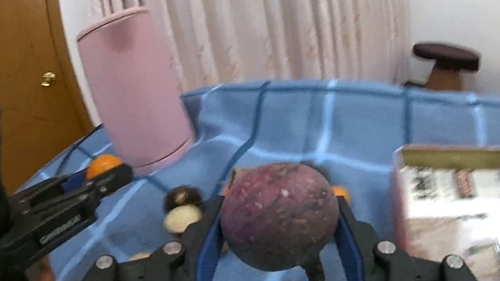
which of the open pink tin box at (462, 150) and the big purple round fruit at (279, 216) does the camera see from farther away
The open pink tin box is more distant.

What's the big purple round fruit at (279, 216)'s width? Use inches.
Around 1.8 in, I'd say.

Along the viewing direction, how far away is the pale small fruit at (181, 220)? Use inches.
Its depth is about 7.6 in.

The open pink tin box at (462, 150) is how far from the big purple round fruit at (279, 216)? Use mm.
They're about 220 mm apart.

